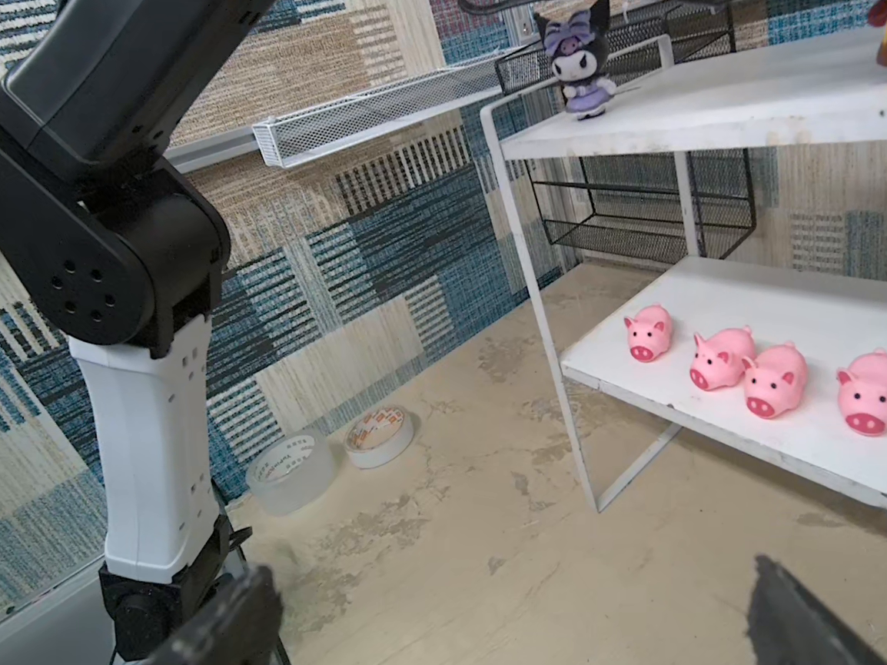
Left or right: which way must the jaws travel to line up with the black-purple eared toy at <579, 62>?
A) right B) left
A)
With 13 cm more along my pointing direction, would I still be short of the black-purple eared toy at <579, 62>?
A) Yes B) No
A)
How far up or down in the gripper frame must the TCP shift to be aligned with the black-purple eared toy at <579, 62>?
A) 6.8 cm down B) 6.8 cm up
B)
